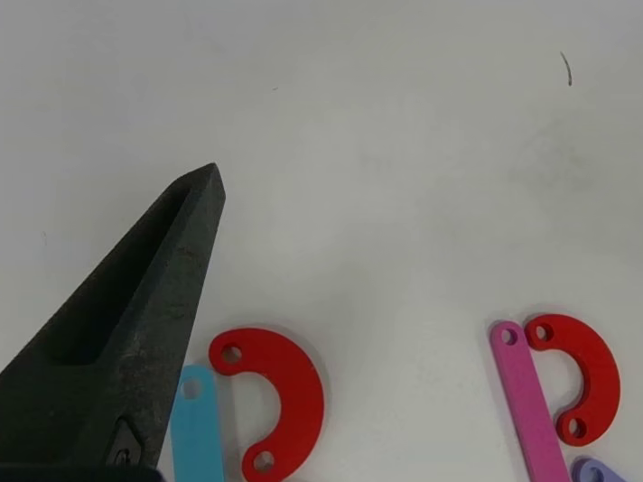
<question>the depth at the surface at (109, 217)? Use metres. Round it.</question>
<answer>0.31 metres</answer>
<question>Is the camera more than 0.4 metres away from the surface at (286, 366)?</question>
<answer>no</answer>
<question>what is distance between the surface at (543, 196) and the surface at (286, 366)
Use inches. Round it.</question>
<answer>7 inches</answer>
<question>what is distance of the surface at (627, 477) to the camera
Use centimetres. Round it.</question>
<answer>29 centimetres</answer>
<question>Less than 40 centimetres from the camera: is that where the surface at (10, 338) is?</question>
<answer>yes</answer>
